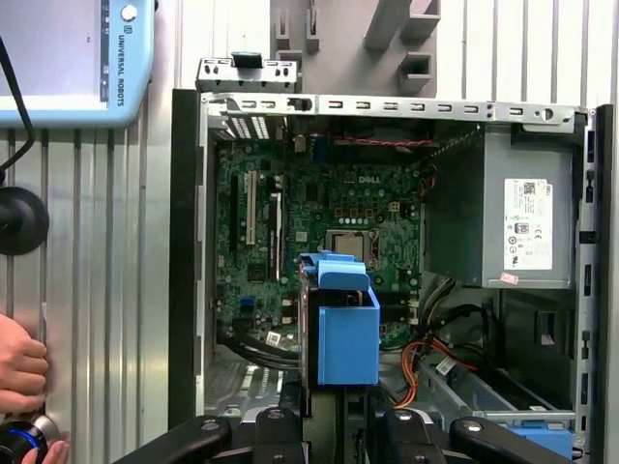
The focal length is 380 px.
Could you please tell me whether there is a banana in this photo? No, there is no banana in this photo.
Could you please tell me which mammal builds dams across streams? The beaver
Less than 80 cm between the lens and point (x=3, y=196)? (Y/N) Y.
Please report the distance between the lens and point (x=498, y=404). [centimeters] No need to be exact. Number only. 36
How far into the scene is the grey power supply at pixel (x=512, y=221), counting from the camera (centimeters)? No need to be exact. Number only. 32
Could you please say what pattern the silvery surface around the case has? Parallel straight ridges
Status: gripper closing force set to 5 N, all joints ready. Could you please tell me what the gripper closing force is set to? The gripper closing force is set to 5 N.
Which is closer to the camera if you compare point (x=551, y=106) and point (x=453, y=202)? point (x=551, y=106)
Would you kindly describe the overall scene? An opened desktop computer case lies on a ribbed metallic surface, with its green circuit board and cables exposed. Black gripper parts reach in from the bottom edge near a bright blue piece. Part of a person's hands can be seen at the lower left, and a light blue framed device is at the upper left.
